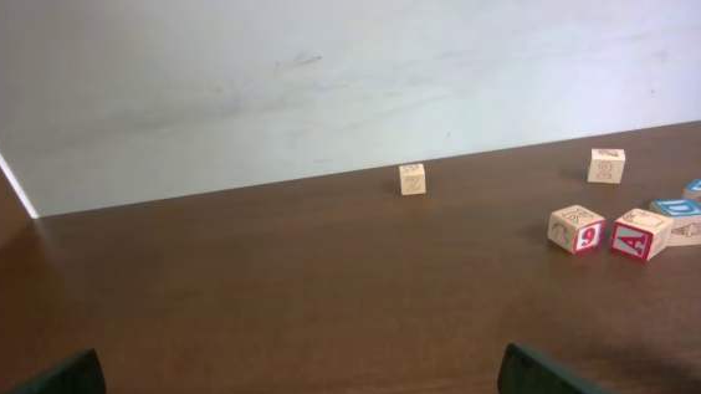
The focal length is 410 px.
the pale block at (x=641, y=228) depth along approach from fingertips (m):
0.226
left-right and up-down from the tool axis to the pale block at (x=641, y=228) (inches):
11.0 to the right / 3.0 down
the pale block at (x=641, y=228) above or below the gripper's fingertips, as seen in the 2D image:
above
